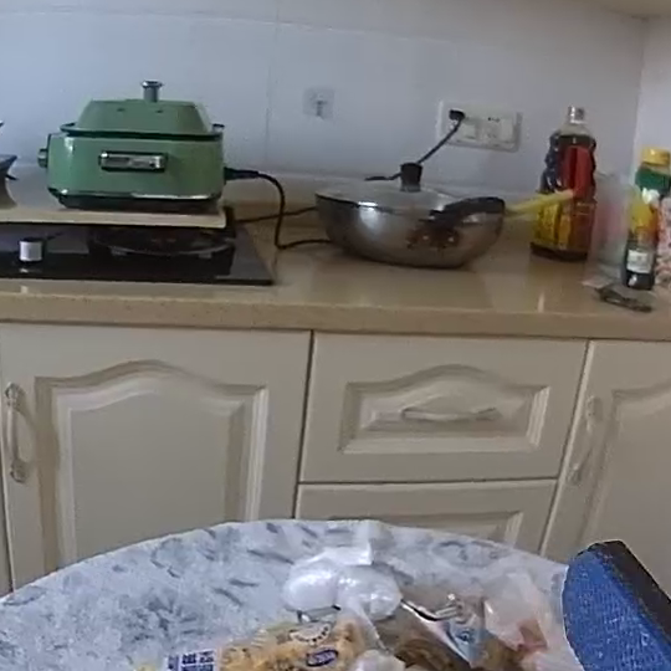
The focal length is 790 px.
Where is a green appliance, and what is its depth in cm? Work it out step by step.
Position in the image: (148, 148)
Endpoints: (48, 142), (222, 148)
Span in pixels = √((222 - 48)² + (148 - 142)²) = 174 px
Physical span ≈ 24.2 cm
Depth = focal length · physical span / span in pixels = 790 · 24.2 / 174 = 109.9 cm
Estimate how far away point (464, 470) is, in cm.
111.9
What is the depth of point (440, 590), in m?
0.603
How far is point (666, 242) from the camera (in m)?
1.189
